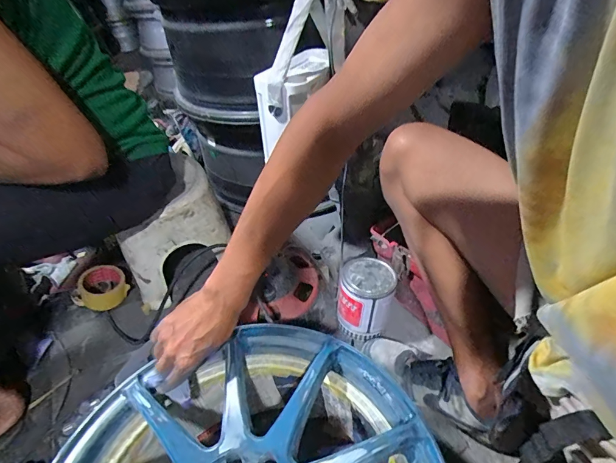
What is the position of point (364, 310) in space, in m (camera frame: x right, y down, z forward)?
(0.103, 0.144, 0.681)

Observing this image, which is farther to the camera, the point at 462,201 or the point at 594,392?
the point at 462,201

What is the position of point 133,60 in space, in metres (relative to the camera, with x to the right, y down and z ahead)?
(-0.906, -0.887, 1.933)

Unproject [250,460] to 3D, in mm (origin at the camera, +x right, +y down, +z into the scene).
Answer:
(-66, 263, 430)

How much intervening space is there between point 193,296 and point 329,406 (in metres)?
0.267

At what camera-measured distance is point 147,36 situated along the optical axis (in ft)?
4.557

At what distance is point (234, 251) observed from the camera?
0.436 m

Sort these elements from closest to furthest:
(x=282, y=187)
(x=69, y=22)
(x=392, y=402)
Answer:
(x=282, y=187)
(x=392, y=402)
(x=69, y=22)

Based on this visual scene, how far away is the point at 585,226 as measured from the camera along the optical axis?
0.781 ft

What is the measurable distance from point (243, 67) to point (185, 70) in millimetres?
133

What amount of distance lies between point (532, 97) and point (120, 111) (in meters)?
0.570

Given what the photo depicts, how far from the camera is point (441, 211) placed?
0.506m

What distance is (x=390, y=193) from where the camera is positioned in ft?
1.822

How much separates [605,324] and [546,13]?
7.00 inches

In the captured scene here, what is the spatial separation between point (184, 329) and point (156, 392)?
114 millimetres

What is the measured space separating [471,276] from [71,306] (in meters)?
0.821

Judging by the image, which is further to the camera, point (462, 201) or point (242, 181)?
point (242, 181)

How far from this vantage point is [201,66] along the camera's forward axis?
0.784 m

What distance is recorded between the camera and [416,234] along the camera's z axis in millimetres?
543

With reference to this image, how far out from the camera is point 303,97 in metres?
0.596

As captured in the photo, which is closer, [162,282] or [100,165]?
[100,165]

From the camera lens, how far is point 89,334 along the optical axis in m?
0.764

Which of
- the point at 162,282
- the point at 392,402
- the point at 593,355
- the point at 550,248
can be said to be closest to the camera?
the point at 593,355
